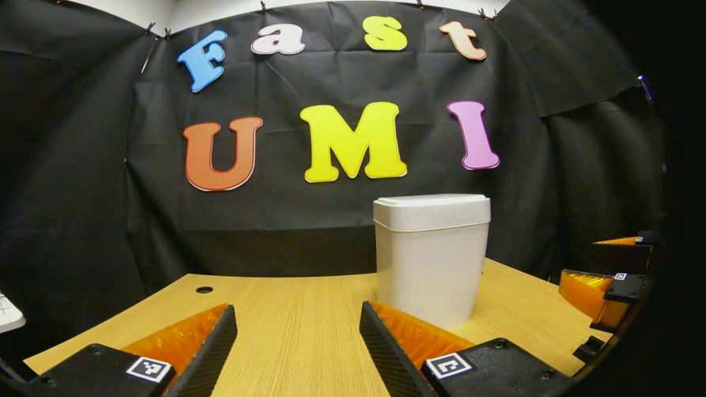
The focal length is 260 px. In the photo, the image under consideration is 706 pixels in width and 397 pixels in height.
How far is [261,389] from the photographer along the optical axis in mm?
234

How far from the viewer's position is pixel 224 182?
746 millimetres

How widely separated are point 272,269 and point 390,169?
0.53 metres

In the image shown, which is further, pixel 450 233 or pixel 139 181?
pixel 139 181

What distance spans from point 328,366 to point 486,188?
32.63 inches

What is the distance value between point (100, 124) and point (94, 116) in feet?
0.15

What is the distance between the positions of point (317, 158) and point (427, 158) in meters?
0.37

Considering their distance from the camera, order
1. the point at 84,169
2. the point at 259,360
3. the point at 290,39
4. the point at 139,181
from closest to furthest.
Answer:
the point at 259,360 < the point at 84,169 < the point at 139,181 < the point at 290,39

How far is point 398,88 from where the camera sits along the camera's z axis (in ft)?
2.79

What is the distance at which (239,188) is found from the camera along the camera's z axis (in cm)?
75.1

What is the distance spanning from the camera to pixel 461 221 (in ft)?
1.21

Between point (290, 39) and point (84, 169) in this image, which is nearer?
point (84, 169)

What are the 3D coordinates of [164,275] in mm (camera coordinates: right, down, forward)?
(-663, 324, 689)

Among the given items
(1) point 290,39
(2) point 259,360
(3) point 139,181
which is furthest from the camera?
(1) point 290,39

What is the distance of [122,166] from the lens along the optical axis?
0.62 m

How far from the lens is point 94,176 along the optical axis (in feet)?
1.62

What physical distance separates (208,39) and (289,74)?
459 millimetres

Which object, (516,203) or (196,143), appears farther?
(516,203)

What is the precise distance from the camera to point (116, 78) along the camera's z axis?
535 millimetres

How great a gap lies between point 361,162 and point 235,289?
57.7cm

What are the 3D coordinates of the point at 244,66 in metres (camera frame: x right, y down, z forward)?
(-0.379, -0.579, 0.775)

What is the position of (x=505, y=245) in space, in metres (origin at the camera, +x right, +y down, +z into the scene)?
(0.612, 0.198, 0.852)

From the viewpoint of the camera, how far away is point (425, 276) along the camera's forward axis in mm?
374
